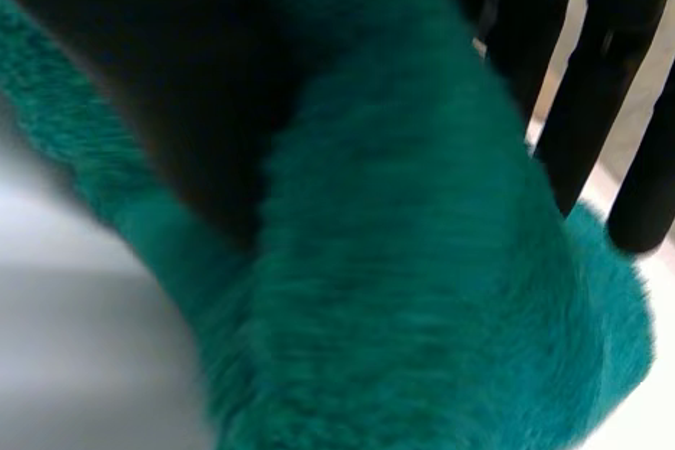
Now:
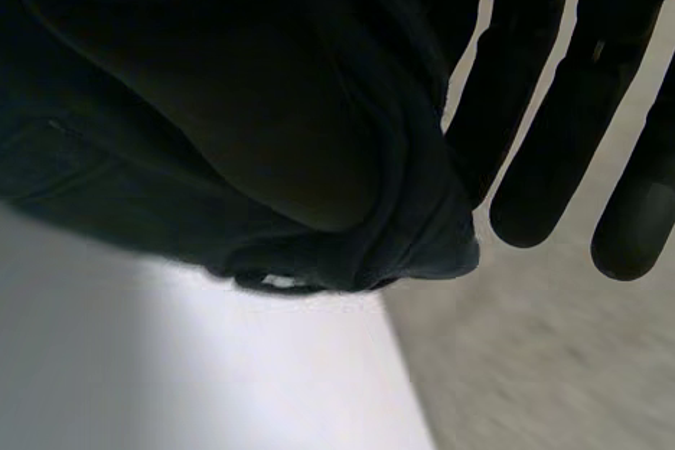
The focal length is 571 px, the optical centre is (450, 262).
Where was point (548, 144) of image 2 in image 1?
moved
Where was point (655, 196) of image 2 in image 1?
moved
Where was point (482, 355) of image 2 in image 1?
out of view
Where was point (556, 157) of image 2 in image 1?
moved
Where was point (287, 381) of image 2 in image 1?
out of view
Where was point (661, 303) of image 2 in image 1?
out of view
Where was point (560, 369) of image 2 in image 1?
out of view
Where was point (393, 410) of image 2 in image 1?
out of view
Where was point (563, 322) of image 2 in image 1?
out of view
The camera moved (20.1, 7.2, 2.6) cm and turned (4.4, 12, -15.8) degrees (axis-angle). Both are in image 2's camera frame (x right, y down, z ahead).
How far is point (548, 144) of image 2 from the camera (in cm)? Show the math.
In image 1: it moved, so can't triangulate
Depth by eye ≈ 13.9 cm
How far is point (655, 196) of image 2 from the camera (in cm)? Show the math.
In image 1: it moved, so can't triangulate
Depth by eye ≈ 12.5 cm
